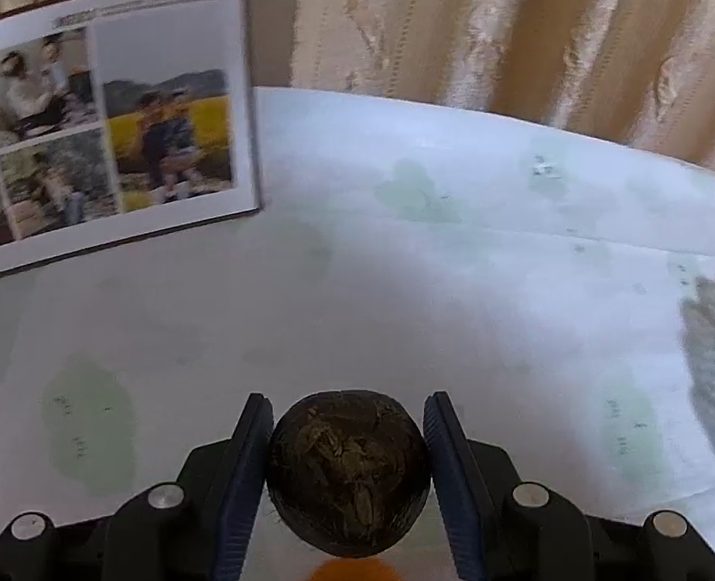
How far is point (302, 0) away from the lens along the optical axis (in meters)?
0.41

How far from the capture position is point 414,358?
0.23 m

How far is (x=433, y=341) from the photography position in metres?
0.24

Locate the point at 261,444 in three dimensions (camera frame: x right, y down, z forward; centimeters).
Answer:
(-2.2, 3.6, 10.6)

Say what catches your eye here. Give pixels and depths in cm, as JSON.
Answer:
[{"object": "white tablecloth", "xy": [431, 277], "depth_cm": 26.7}, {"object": "dark brown fruit", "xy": [347, 482], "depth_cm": 9.9}]

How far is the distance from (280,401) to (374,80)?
48.2 cm

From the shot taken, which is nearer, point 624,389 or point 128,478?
point 128,478

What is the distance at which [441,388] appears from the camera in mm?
225

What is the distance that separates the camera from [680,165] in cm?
39.9

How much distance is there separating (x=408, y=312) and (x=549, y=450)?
0.336ft

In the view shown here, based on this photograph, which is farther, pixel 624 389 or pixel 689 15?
pixel 689 15

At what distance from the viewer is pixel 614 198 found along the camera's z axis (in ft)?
1.14

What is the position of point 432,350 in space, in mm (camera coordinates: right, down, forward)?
(38, 30, 238)

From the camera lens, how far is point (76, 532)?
6.8cm

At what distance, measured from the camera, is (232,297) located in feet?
0.79

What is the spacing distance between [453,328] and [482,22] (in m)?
0.36

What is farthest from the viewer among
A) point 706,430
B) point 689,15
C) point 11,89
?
point 689,15

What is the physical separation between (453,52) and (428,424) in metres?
0.46
